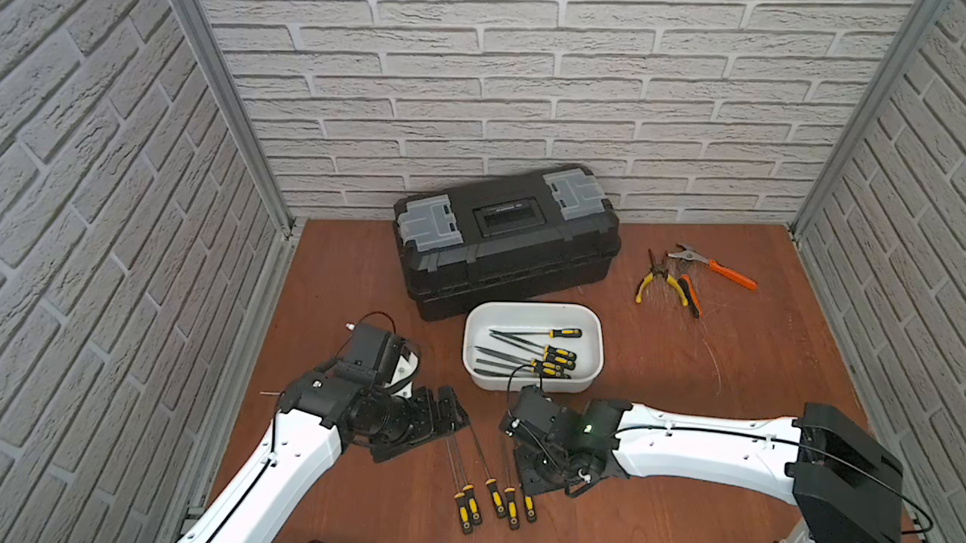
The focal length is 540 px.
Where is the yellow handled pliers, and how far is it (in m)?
(660, 269), 1.147 m
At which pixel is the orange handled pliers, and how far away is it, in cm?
(684, 255), 116.8 cm
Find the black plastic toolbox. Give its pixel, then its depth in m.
(512, 238), 0.970 m
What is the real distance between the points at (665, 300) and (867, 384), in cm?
40.9
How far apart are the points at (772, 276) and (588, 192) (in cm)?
44.2
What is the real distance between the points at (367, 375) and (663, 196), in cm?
83.5
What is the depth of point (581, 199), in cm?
102.7
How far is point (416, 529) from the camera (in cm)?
82.5
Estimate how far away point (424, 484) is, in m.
0.87
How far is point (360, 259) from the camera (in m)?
1.17
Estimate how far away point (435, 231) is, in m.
0.97
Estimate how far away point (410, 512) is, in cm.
84.4
